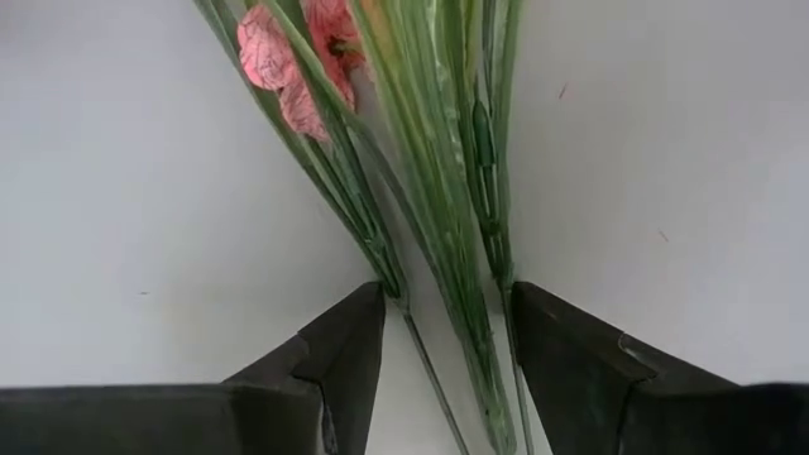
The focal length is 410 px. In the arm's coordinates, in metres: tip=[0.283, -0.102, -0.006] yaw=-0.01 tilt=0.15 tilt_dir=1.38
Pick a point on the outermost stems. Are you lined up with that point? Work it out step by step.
Outermost stems: at (395, 293)
Where the gripper would land: (445, 299)
Gap right in the image ~ -0.014 m
Gap up in the image ~ 0.002 m
Image right, in the arm's axes = (cos(yaw), sin(yaw)) = (cos(-0.01), sin(-0.01)) = (1.000, -0.010)
Image up, in the arm's axes = (-sin(yaw), cos(yaw)) = (0.010, 1.000)
Move = gap right * image right + gap up * image up = -0.014 * (1.000, -0.010) + 0.002 * (0.010, 1.000) = (-0.014, 0.002) m
Target = tip + move = (0.283, -0.102) + (-0.014, 0.002) = (0.269, -0.100) m
Distance to move = sqrt((-0.014)**2 + 0.002**2) = 0.014 m
Lined up (within 0.02 m)? 0.014 < 0.02, so yes
